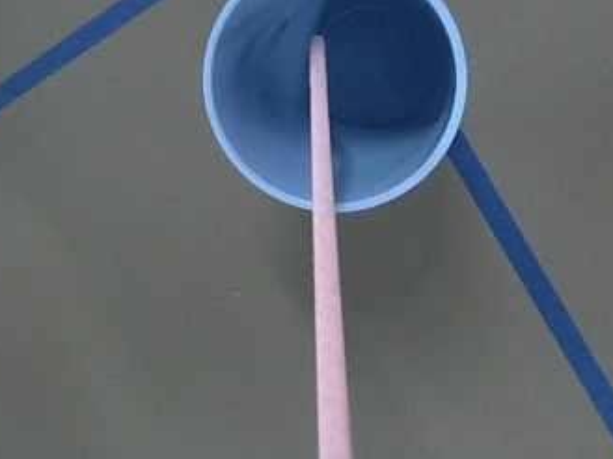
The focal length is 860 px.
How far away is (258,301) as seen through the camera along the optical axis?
390mm

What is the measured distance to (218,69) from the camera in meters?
0.266

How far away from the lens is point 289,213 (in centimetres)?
37.7

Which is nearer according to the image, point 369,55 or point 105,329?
point 369,55

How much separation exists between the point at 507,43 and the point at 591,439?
17.1 centimetres

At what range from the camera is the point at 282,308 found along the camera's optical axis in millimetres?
388

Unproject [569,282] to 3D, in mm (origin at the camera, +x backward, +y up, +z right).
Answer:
(-363, -22, 108)

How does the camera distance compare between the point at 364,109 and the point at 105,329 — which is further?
the point at 105,329

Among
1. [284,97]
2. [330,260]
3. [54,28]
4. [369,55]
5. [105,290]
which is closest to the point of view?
[330,260]

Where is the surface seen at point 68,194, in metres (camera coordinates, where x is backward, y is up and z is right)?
(-0.394, 0.016, -0.110)

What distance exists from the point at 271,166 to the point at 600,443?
0.200 metres

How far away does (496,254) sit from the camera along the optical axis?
36.5cm

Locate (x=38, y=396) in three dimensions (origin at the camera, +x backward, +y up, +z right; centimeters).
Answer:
(-42.3, -8.1, -13.1)

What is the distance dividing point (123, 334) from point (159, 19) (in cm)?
14.7

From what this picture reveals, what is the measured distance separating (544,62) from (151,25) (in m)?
0.166

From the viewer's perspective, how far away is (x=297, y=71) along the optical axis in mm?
337

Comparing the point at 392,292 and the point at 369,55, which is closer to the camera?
the point at 369,55

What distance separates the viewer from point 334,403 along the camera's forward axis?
0.180 meters

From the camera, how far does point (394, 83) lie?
0.351 meters

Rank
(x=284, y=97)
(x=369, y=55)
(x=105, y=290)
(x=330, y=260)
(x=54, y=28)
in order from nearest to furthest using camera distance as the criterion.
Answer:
(x=330, y=260) < (x=284, y=97) < (x=369, y=55) < (x=54, y=28) < (x=105, y=290)

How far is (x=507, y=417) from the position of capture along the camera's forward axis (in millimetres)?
381

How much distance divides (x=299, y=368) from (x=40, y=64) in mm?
181

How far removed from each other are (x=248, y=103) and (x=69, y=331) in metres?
0.175
